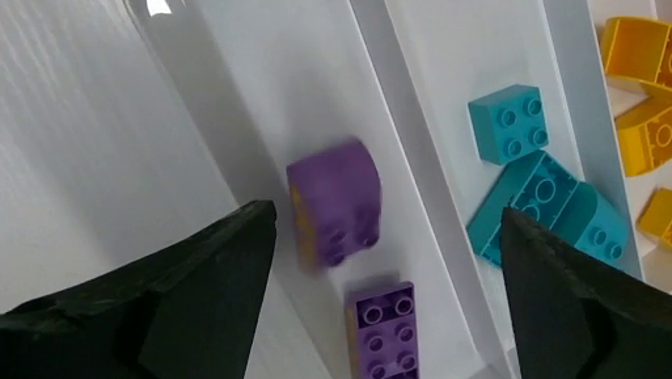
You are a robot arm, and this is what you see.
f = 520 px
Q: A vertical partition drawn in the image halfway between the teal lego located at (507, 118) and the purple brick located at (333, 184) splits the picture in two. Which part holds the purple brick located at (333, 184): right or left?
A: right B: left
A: B
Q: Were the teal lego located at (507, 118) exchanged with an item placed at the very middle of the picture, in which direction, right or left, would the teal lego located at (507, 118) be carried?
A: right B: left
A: B
